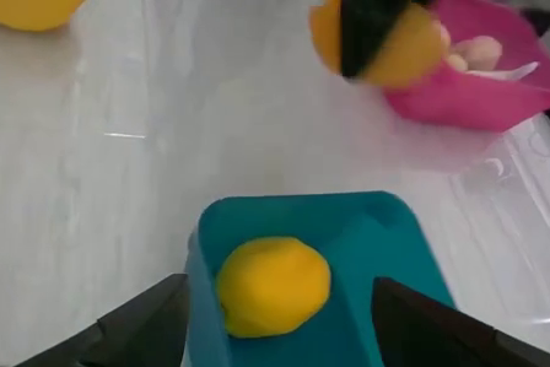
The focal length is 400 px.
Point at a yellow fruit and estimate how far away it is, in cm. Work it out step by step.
Location: (273, 284)
Edge pixels: (267, 236), (280, 334)
Apparent size = √((280 − 267)² + (334 − 236)²) = 99 px
Real size ≈ 4.7 cm
Depth = focal length × real size ÷ apparent size = 400 × 4.7 ÷ 99 = 19.0 cm
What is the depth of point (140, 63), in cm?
28.5
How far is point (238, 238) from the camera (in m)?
0.20
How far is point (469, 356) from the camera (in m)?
0.07
